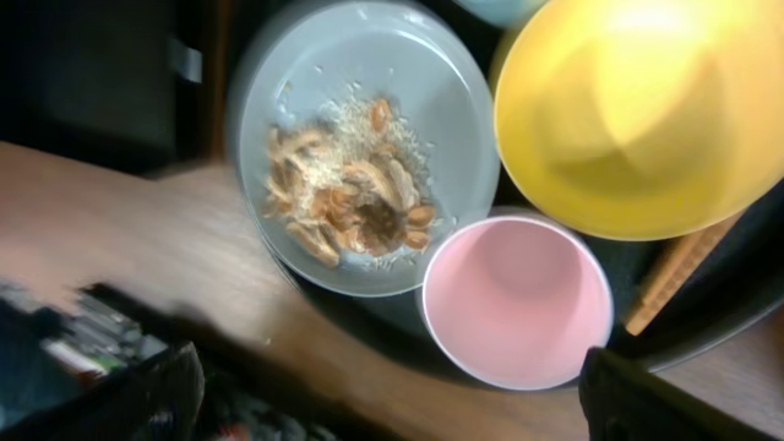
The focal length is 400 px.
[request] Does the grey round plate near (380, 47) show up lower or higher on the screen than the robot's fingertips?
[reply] Higher.
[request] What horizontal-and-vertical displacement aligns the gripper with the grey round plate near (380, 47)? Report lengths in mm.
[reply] Left by 7 millimetres, up by 66 millimetres.
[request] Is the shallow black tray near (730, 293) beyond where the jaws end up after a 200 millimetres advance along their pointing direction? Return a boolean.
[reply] False
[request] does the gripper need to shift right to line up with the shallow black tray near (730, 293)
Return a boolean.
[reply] True
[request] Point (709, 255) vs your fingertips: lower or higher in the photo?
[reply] Higher.
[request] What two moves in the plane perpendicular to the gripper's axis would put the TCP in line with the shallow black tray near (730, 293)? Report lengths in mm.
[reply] Right by 177 millimetres, down by 49 millimetres.
